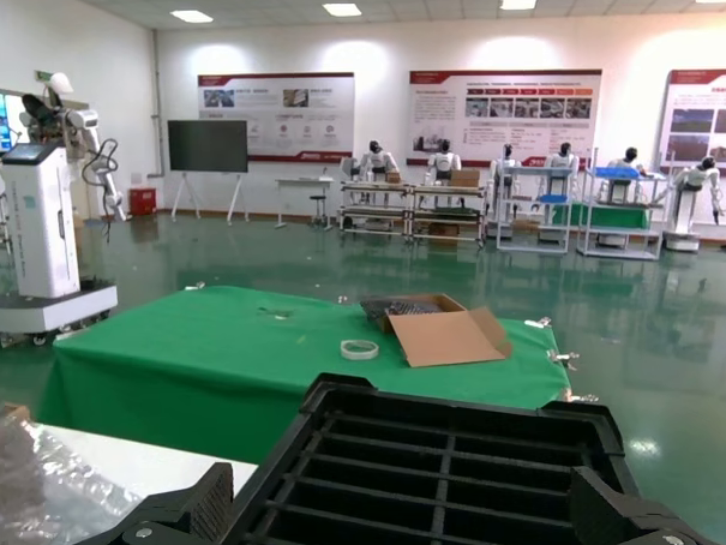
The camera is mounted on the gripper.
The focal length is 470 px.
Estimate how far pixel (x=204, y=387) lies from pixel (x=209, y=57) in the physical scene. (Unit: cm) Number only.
800.9
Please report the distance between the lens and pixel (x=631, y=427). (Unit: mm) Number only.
2221
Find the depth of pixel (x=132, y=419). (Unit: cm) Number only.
108.7
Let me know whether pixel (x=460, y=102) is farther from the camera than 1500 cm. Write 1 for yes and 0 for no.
0
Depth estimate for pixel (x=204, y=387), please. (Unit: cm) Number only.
102.3
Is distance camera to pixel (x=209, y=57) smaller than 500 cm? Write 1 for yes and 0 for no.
0
